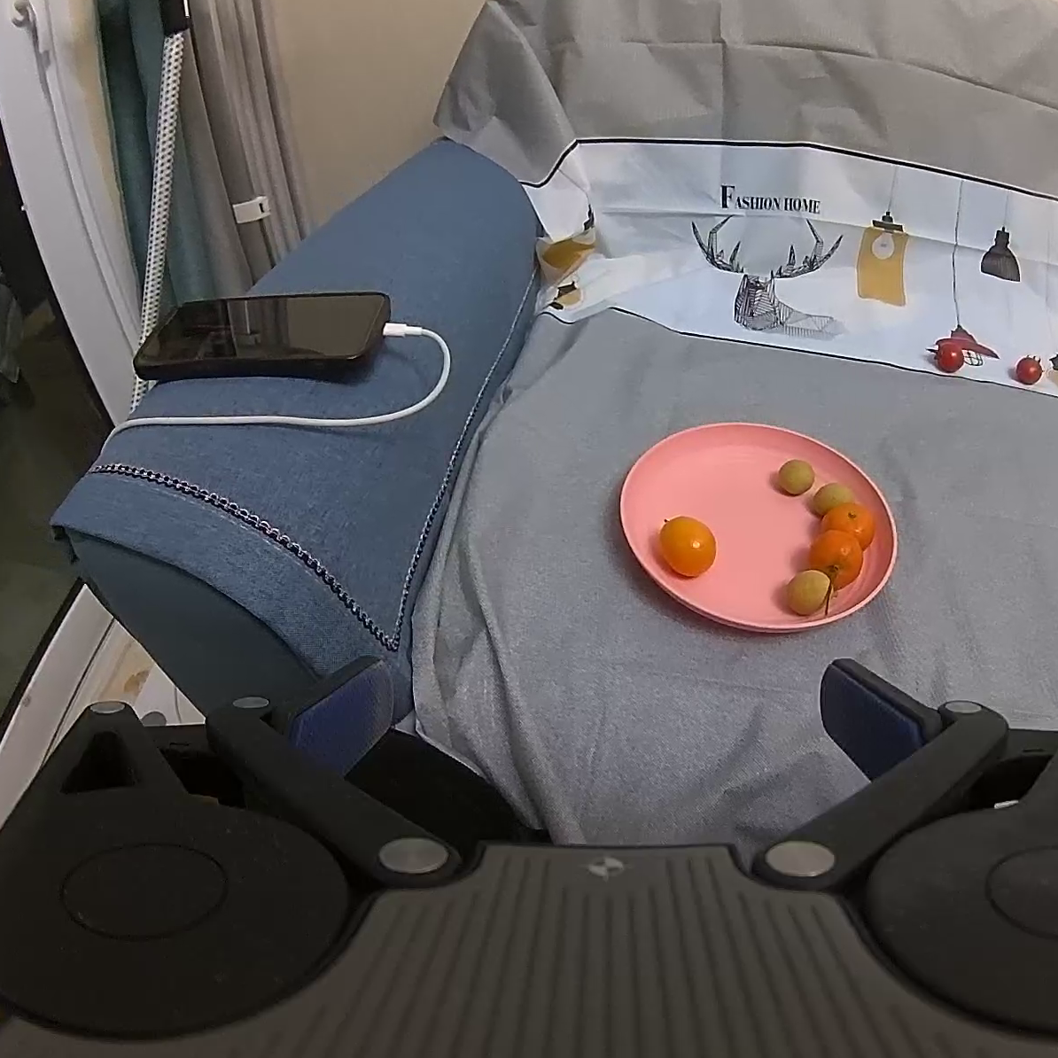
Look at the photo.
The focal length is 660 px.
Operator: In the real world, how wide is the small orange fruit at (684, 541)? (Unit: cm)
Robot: 3.6 cm.
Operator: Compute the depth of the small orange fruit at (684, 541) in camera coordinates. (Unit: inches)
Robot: 16.8 in.
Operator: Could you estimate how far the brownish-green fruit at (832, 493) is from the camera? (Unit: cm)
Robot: 47.6 cm.
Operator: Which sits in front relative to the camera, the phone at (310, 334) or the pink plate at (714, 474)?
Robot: The phone.
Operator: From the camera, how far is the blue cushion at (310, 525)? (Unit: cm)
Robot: 29.9 cm.
